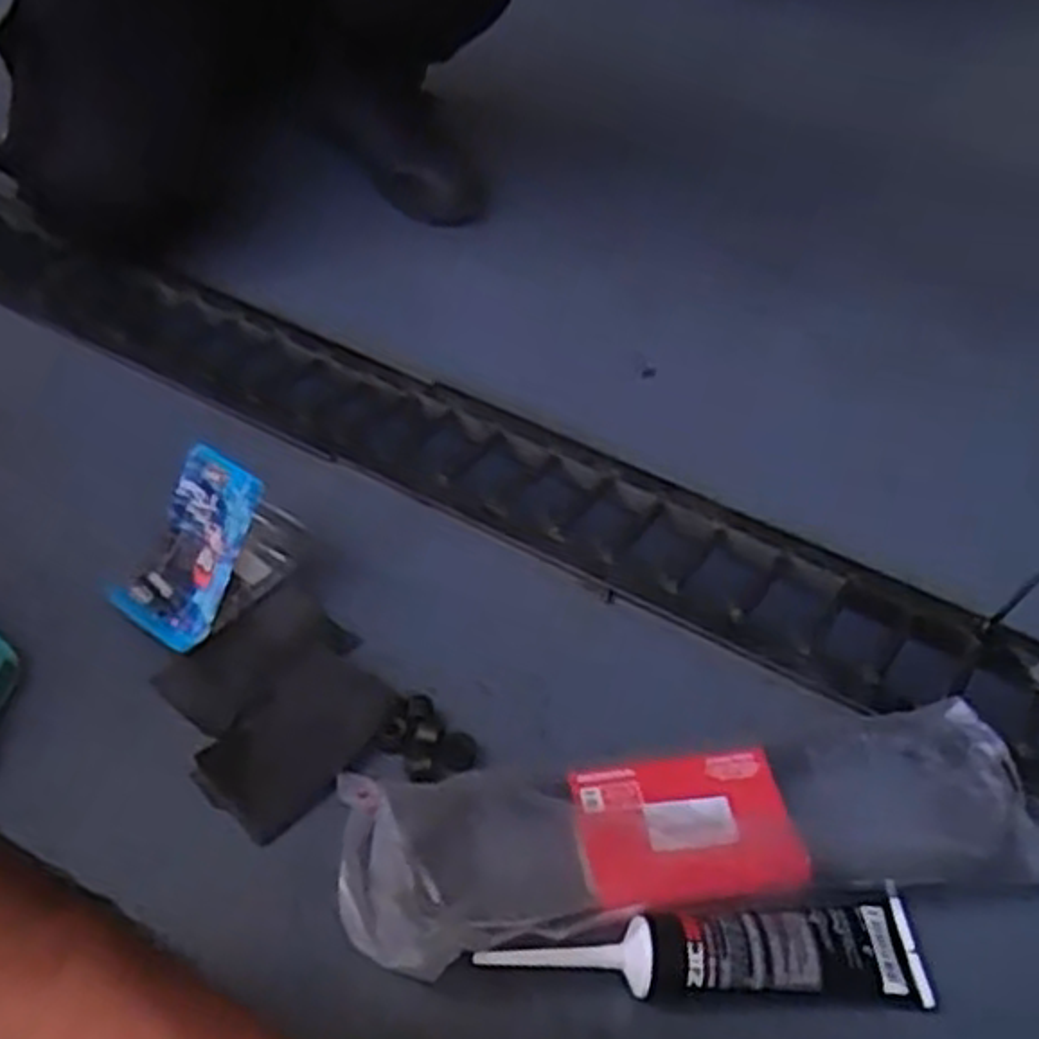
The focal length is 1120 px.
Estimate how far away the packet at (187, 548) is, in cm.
73.1
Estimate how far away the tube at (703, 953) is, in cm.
58.8
